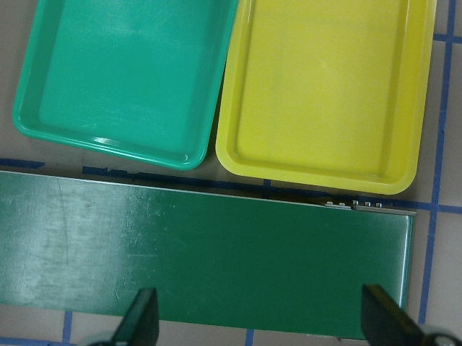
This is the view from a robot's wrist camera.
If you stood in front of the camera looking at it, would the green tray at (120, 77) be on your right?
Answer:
yes
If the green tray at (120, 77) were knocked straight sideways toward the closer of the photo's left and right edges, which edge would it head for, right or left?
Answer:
left
